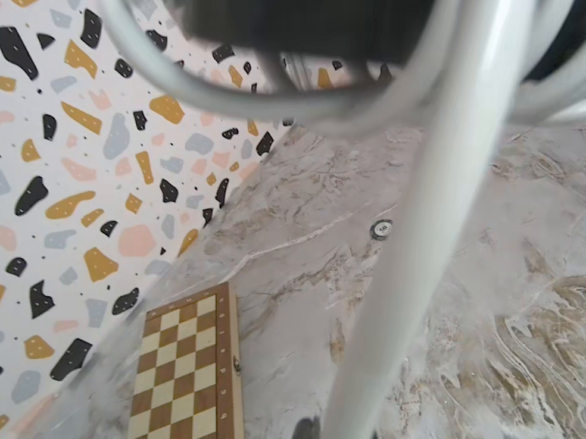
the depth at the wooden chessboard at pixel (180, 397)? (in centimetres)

Its depth is about 47.0 centimetres.

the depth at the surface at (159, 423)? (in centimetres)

Its depth is about 45.7 centimetres.

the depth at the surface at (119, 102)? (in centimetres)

Its depth is about 62.4 centimetres.

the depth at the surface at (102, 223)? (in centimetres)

Its depth is about 62.5 centimetres.

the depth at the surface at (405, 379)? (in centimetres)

Its depth is about 42.2 centimetres.

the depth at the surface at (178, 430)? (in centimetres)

Its depth is about 44.1 centimetres.

